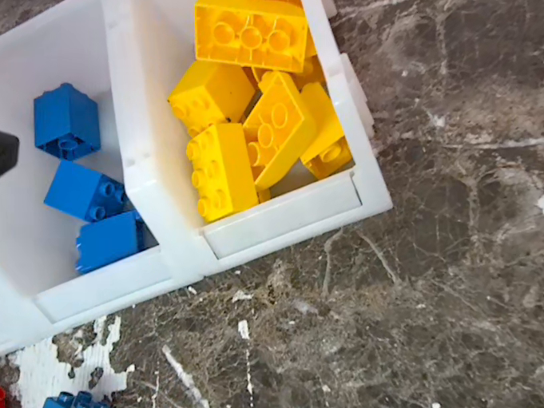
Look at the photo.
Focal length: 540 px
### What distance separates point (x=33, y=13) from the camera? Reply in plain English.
Point (x=33, y=13) sits 49.5 centimetres from the camera.

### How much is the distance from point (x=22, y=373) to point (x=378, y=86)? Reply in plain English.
Straight-line distance, point (x=22, y=373) to point (x=378, y=86): 31.0 centimetres.

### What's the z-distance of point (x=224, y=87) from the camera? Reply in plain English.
In this image, the depth of point (x=224, y=87) is roughly 32.7 centimetres.

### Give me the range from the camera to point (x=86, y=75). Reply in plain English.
Relative to the camera, point (x=86, y=75) sits at a depth of 40.7 centimetres.

